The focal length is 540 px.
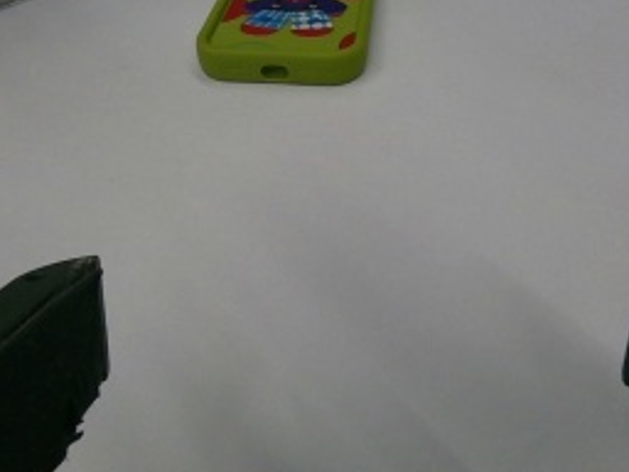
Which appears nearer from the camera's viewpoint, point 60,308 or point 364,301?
point 60,308

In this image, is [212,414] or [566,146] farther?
[566,146]

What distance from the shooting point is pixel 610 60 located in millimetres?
232

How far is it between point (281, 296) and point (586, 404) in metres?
0.088

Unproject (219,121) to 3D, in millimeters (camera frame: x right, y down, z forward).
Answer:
(-39, -47, 219)

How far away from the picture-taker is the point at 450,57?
0.239m

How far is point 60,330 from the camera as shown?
0.240 ft

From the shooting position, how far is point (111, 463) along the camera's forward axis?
13.5 cm

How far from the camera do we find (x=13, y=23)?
28.2 cm

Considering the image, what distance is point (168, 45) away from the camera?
0.258 metres

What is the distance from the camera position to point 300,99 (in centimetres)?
22.5

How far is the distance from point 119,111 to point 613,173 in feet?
0.642

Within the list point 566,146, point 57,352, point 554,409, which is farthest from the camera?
point 566,146

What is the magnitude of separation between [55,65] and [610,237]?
0.248 meters

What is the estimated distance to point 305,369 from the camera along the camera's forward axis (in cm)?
14.8

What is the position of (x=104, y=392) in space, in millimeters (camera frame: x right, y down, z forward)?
(-58, 43, 147)

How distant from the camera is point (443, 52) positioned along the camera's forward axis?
0.241m

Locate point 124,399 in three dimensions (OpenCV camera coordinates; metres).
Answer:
(-0.052, 0.045, 0.145)

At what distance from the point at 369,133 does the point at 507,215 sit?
0.062 meters

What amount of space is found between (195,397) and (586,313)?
0.113 meters

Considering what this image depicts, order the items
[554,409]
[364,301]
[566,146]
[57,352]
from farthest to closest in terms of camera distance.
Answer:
[566,146] > [364,301] > [554,409] > [57,352]

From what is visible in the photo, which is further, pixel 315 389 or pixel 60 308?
pixel 315 389

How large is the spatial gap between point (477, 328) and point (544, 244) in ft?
0.130
